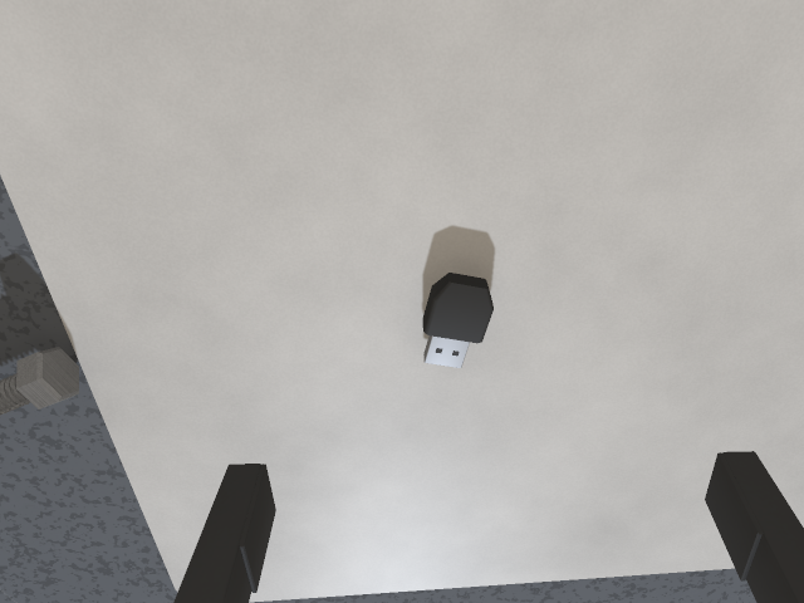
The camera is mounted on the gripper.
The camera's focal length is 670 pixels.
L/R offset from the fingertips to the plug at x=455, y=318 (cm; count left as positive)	0.5
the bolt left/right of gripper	left
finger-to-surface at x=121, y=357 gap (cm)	13.0
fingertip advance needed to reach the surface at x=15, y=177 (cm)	6.7
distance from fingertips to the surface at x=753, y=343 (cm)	12.3
